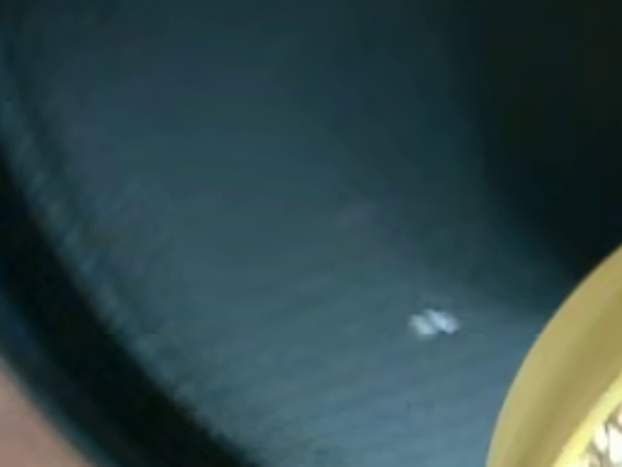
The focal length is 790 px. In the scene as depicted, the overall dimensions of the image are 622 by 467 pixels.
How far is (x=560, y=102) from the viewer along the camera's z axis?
16.3 cm

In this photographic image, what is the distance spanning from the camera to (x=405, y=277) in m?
0.18

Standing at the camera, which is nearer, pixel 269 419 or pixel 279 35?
pixel 279 35

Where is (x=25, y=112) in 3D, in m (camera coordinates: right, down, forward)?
(-0.057, -0.024, 0.178)

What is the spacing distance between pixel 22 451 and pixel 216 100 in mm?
100

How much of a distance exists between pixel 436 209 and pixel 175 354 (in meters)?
0.07

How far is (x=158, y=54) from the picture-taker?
0.564 ft

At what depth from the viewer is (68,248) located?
0.18 m

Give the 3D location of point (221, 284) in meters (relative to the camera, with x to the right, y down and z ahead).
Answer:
(-0.019, 0.012, 0.184)

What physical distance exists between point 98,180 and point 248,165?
32 mm

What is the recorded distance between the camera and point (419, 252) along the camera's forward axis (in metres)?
0.18

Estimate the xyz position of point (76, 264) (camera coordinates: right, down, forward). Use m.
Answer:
(-0.050, 0.007, 0.185)

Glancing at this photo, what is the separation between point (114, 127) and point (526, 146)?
0.283 ft

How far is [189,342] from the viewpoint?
0.19m

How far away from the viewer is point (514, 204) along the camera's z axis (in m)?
0.17

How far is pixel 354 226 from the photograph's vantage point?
176mm

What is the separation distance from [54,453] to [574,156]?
143 mm

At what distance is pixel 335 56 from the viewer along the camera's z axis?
6.59 inches

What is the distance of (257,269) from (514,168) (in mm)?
61
